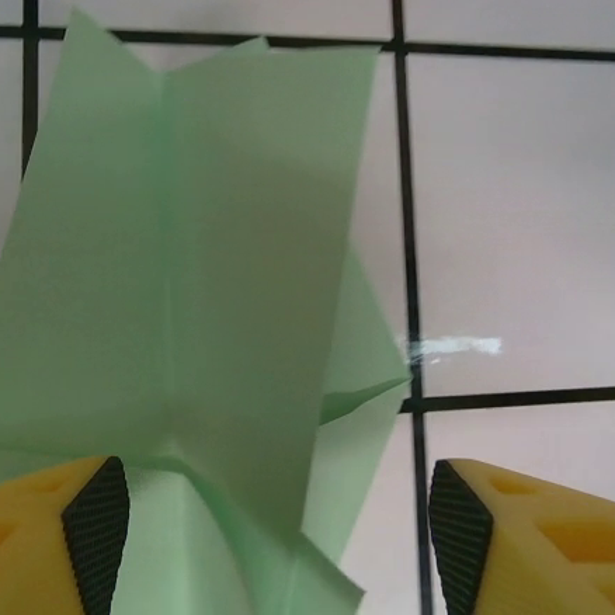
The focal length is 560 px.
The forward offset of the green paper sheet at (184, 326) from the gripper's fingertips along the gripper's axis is 2 inches.
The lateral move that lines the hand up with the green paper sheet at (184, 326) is 1 inch left.
